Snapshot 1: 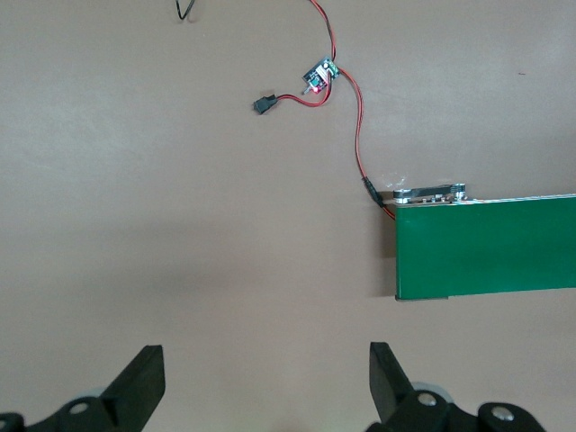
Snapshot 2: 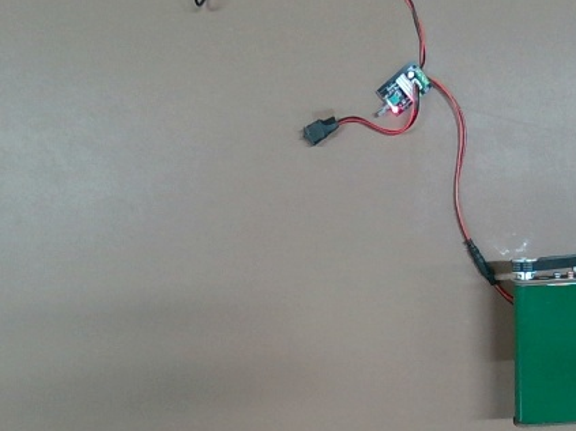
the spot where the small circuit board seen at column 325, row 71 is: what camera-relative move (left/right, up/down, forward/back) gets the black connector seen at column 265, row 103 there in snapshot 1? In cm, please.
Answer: right 9.6 cm, up 4.8 cm, back 0.6 cm
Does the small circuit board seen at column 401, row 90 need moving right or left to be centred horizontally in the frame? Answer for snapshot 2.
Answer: left
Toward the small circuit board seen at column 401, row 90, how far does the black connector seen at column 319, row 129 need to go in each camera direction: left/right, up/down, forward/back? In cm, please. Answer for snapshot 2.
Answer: right 8.8 cm, up 4.2 cm, back 0.2 cm
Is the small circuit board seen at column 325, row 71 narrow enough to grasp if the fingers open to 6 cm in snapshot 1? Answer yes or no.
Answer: yes
